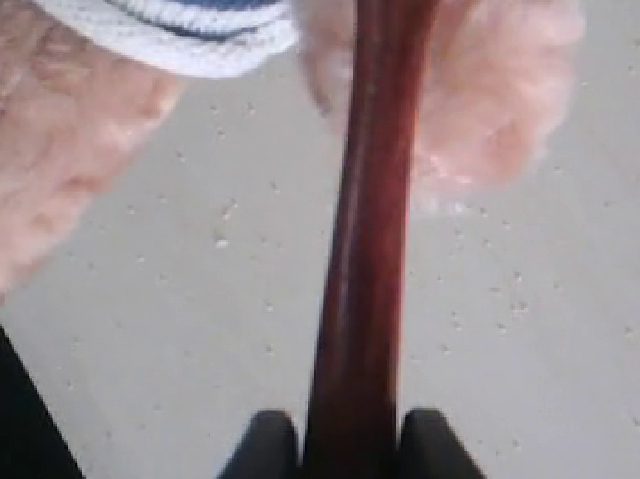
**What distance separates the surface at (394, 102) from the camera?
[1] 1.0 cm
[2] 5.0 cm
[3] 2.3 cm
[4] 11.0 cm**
[4] 11.0 cm

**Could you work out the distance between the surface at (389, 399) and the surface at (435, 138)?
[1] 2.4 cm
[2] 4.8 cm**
[2] 4.8 cm

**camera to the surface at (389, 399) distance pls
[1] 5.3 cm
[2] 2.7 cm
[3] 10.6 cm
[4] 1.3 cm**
[3] 10.6 cm

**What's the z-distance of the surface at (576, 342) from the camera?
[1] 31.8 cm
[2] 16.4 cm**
[1] 31.8 cm

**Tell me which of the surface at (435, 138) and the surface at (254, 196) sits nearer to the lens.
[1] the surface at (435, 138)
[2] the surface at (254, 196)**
[1] the surface at (435, 138)

